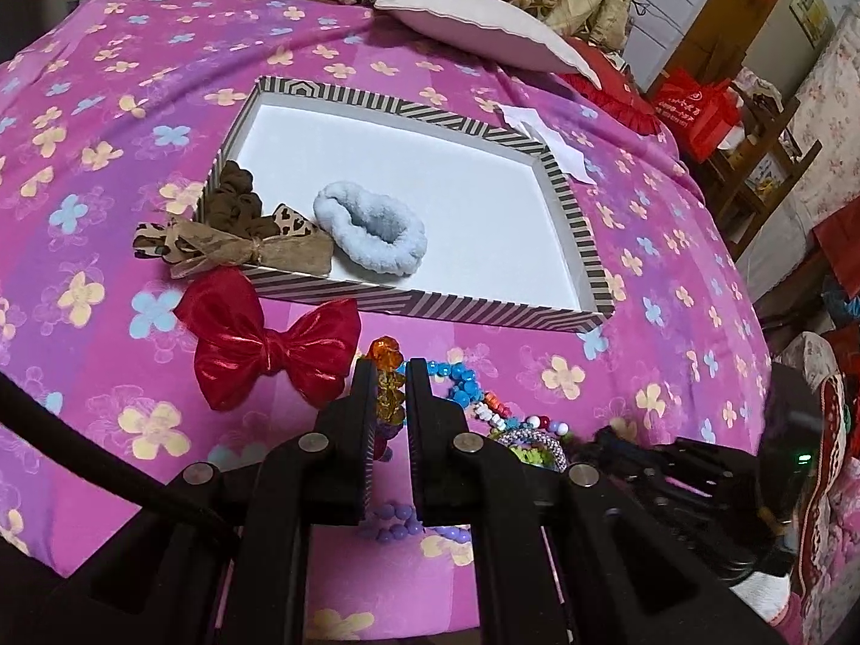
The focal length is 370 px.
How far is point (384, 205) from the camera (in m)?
0.249
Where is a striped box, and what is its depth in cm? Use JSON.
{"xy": [422, 303], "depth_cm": 24.4}
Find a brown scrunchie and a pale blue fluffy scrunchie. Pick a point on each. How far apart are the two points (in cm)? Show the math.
Brown scrunchie: pixel (234, 205), depth ≈ 23.4 cm
Pale blue fluffy scrunchie: pixel (370, 224), depth ≈ 25.7 cm
Difference across the image ≈ 9.2 cm
Depth difference = 25.7 − 23.4 = 2.3 cm
Straight-line distance = √(difference across the image² + depth difference²) = √(9.2² + 2.3²) = 9.5 cm
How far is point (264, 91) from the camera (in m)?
0.336
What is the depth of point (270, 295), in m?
0.233
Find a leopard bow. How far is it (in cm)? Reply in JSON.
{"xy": [228, 245], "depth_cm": 19.8}
